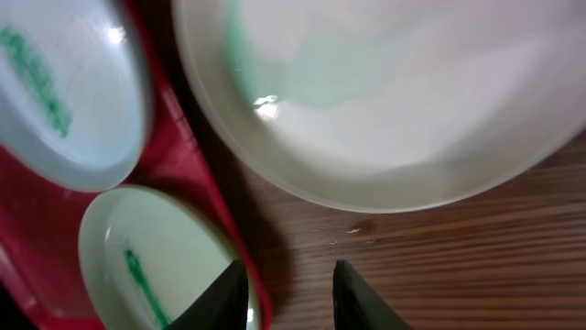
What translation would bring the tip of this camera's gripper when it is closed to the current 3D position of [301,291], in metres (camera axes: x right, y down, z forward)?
(0.008, 0.057, 0.118)

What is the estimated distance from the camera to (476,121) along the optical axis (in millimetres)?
132

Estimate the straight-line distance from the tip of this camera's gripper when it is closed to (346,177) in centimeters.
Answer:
8.4

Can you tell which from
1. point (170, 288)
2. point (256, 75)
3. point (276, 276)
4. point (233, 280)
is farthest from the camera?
point (170, 288)

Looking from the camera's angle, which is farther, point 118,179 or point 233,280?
point 118,179

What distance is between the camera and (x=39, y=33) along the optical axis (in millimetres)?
196

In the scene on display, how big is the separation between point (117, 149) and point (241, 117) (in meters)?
0.101

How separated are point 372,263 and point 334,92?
0.351 ft

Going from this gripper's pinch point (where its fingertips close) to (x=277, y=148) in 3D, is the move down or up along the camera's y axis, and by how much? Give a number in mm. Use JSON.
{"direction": "up", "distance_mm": 44}

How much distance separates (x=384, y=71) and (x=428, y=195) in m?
0.066

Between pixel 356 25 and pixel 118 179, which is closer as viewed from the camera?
pixel 356 25

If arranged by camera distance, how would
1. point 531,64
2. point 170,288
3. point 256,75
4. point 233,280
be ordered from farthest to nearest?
point 170,288 > point 256,75 > point 531,64 > point 233,280

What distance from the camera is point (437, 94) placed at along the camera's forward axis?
134 mm

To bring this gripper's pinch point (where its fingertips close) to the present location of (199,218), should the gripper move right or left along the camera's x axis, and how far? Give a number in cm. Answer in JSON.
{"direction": "left", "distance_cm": 6.4}

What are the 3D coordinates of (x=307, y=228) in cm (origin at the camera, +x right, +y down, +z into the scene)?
(1.1, 4.2, 19.2)

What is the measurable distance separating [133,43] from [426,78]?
0.526ft

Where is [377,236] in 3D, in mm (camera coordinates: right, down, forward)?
(52, 43, 175)

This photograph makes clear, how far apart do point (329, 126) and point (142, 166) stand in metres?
0.147

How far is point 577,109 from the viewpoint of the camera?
119 mm

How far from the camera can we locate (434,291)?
17.4cm

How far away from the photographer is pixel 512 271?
15.4 centimetres

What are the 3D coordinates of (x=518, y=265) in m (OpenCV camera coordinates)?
(0.118, 0.052, 0.151)

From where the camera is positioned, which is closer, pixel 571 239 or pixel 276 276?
pixel 571 239

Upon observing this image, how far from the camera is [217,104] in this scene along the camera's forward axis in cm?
17.5

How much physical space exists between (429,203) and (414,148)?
30mm

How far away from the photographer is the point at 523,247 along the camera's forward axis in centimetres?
14.8

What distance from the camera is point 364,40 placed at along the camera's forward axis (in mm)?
137
